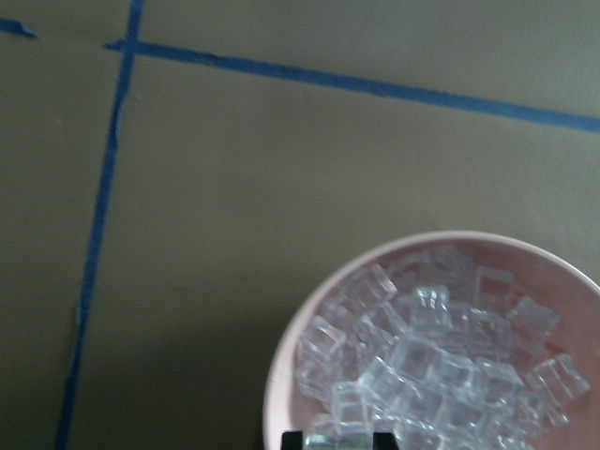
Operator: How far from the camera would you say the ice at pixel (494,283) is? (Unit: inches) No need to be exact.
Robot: 11 inches
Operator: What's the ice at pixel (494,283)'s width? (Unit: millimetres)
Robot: 22 millimetres
